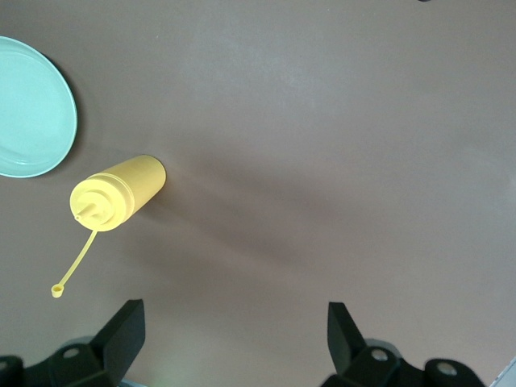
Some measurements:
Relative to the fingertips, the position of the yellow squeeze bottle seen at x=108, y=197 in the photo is higher.
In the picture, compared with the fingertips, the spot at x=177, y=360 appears lower.
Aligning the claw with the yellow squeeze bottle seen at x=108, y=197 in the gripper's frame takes 152mm left and 36mm up.
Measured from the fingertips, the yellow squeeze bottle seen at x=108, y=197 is 238mm away.
